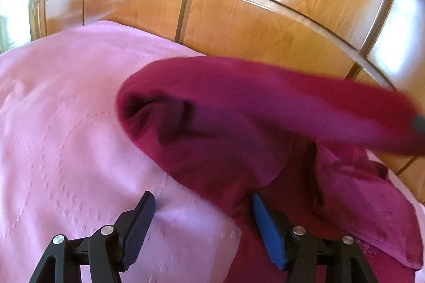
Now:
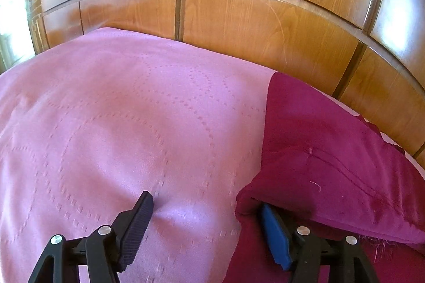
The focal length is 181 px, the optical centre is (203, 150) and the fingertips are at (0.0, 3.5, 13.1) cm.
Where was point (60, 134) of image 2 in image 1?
[58, 126]
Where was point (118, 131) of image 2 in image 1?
[120, 129]
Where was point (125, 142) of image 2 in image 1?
[127, 140]
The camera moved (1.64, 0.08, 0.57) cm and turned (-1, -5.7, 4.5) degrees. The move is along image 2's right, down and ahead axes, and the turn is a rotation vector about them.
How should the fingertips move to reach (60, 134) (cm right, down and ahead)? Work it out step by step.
In image 1: (58, 126)
Lens distortion: too large to triangulate
Depth ≈ 13.9 cm
Right of the camera ≈ -14.4 cm
Down from the camera ≈ -1.6 cm
Offset = (right, down, depth) - fingertips = (-14.4, -1.6, 13.9) - (0.0, 3.5, 13.1) = (-14.4, -5.1, 0.8) cm
Would the fingertips close on that exact spot? no
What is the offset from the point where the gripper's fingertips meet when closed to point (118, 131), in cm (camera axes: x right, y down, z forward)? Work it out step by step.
In image 1: (120, 129)
Lens distortion: small
Corrected for the turn = (120, 129) rotated by (1, 5.7, -4.5) degrees = (139, 132)
Disparity in x = 139 - 118 = 21 px
Pixels from centre = 139 - 203 = -64 px
Depth = (focal length * move right - pixels from centre * move ahead) / disparity = (181 * 1.64 - (-64) * 0.57) / 21 = (296.84 - (-36.48)) / 21 = 333.32 / 21 = 15.9 cm
Right of the camera ≈ -8.2 cm
Down from the camera ≈ -1.8 cm
Offset = (right, down, depth) - fingertips = (-8.2, -1.8, 15.9) - (0.0, 3.5, 13.1) = (-8.2, -5.3, 2.8) cm
Would the fingertips close on that exact spot? no
